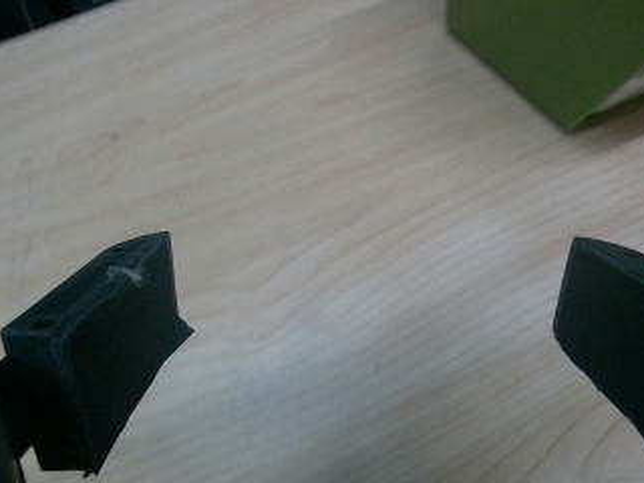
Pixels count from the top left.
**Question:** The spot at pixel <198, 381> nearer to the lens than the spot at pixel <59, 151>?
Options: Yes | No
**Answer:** Yes

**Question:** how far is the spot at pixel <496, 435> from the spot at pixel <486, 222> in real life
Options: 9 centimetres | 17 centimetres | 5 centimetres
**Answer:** 9 centimetres

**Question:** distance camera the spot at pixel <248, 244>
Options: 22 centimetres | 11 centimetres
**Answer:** 22 centimetres

